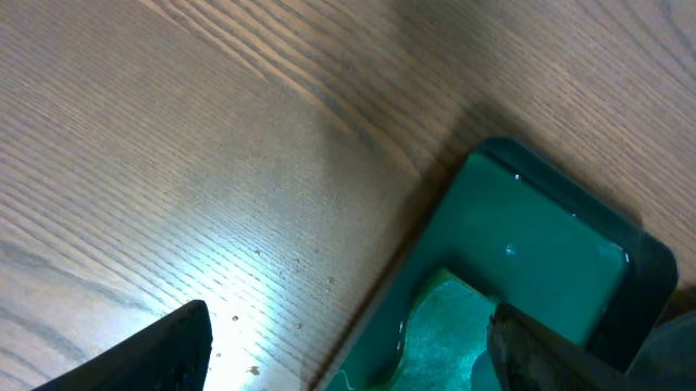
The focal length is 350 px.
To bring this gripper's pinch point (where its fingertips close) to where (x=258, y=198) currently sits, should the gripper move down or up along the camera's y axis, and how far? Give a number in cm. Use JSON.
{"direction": "up", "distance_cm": 3.2}

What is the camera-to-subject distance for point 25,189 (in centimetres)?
24.4

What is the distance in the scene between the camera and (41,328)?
0.247 metres

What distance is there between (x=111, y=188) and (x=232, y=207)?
0.085 meters

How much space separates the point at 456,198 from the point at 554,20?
0.554 feet

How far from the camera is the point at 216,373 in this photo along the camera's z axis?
10.28 inches

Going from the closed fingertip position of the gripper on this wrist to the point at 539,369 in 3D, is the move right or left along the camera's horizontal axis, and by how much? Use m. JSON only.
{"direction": "right", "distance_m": 0.040}

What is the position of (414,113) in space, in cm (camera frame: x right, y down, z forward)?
(5.0, -6.4, 27.5)

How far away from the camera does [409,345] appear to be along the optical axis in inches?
10.04

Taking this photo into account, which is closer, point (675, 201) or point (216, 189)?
point (216, 189)

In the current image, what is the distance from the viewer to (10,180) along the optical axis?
0.242 meters

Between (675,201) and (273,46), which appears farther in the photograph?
(675,201)

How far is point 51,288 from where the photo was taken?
0.247m

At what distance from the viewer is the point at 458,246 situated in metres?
0.278

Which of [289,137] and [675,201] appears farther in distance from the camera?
[675,201]

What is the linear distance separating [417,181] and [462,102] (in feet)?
0.240

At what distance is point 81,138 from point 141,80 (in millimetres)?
59

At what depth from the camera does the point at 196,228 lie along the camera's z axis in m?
0.258

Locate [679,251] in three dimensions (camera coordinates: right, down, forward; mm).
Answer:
(286, 48, 304)

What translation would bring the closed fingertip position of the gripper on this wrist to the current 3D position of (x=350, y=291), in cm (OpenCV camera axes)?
(0.1, 4.0, 17.6)

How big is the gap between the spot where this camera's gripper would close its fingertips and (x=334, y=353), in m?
0.196

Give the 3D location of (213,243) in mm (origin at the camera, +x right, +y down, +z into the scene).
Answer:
(-101, 35, 259)

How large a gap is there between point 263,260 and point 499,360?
0.203 metres

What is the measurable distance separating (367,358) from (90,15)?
321 mm

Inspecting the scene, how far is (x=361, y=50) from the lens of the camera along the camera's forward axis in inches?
10.60
